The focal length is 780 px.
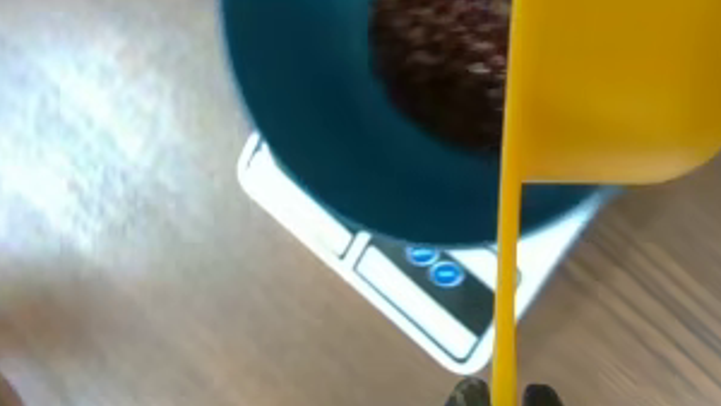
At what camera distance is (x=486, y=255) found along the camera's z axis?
12.84 inches

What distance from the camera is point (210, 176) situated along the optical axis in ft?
1.405

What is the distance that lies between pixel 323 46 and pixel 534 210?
11.7cm

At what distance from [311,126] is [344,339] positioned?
140 mm

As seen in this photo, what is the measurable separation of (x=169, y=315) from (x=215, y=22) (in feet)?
0.524

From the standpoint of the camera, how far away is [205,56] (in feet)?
1.383

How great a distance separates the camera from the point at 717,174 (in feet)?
0.954

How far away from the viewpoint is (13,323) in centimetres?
52.1

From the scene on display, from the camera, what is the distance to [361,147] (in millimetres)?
298

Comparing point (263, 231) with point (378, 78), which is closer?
point (378, 78)

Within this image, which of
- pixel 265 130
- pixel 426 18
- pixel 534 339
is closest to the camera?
pixel 265 130

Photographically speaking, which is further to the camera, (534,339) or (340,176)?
(534,339)

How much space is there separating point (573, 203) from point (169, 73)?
27.2 centimetres

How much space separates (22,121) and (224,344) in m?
0.186

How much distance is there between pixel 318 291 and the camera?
0.400 metres

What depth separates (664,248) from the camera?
306mm

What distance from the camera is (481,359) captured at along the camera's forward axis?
339 mm

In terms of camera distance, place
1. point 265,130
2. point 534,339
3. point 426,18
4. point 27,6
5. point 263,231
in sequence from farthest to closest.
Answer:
1. point 27,6
2. point 263,231
3. point 534,339
4. point 426,18
5. point 265,130

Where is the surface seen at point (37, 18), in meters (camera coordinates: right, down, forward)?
(-0.182, -0.108, 0.483)

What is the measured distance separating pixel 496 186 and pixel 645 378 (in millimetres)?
109

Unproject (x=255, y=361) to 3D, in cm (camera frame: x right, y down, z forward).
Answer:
(-5.1, 8.0, 42.6)

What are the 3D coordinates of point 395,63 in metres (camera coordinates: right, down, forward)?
(0.014, -0.055, 0.310)

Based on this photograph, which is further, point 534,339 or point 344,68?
point 534,339
